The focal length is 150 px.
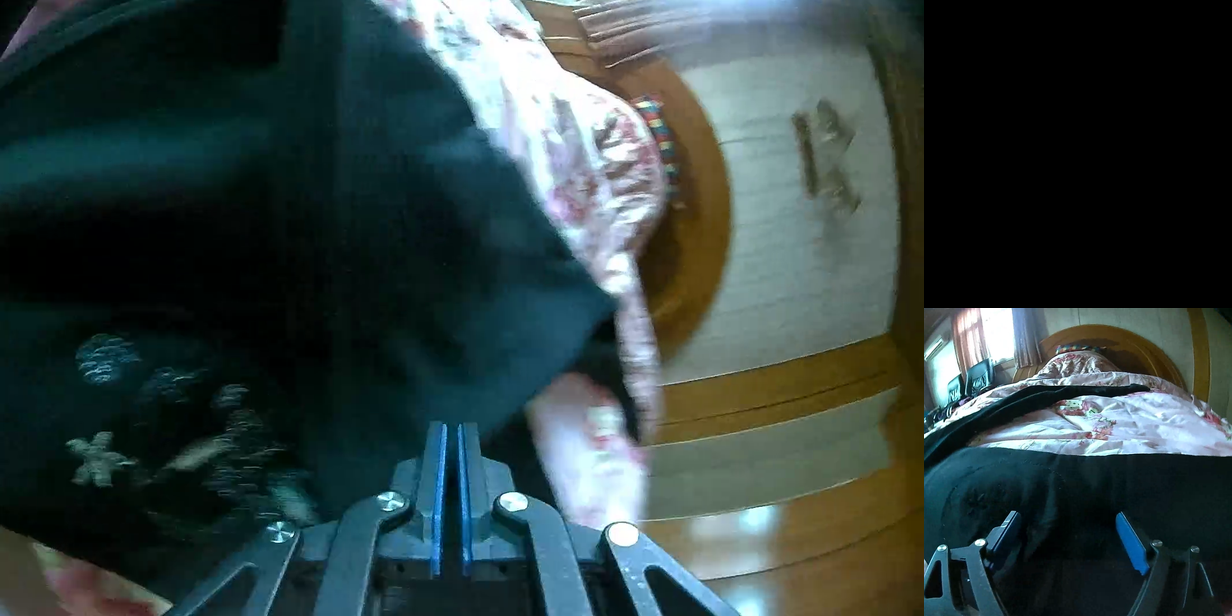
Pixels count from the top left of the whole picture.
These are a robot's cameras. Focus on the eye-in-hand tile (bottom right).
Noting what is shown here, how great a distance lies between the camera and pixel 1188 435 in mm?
195

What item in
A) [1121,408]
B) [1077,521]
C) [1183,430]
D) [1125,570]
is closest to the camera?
[1125,570]

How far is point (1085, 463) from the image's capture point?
0.155m

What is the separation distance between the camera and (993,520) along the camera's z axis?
10.8 cm

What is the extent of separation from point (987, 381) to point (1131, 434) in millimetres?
2163

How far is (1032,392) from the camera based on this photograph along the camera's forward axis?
16.53 inches

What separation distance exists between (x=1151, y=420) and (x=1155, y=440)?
0.265 feet

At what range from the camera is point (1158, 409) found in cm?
29.1

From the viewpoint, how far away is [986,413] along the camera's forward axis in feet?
1.051

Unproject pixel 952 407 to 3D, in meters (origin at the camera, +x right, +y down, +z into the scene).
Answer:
(-1.760, -0.834, 1.394)

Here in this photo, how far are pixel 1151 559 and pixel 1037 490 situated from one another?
0.353 ft

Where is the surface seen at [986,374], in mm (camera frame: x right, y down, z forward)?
(-1260, -1282, 1488)

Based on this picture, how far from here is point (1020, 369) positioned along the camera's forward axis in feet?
5.004

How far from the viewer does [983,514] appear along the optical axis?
110mm

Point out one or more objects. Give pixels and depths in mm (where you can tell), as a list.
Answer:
- curved wooden headboard (1116, 334)
- pink floral quilt (1140, 421): 261 mm

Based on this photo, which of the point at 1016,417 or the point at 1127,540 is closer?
the point at 1127,540

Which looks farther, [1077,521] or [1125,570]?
[1077,521]

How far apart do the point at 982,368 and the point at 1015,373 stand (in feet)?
1.785
